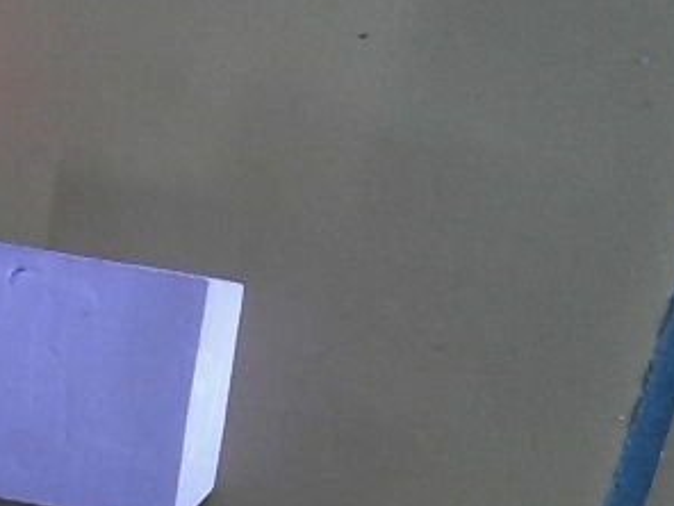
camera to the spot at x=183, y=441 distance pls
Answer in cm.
around 24.2 cm
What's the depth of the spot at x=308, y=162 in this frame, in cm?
around 30.6 cm
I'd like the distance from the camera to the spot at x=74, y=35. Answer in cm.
around 31.2 cm
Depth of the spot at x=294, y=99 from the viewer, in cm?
around 30.7 cm
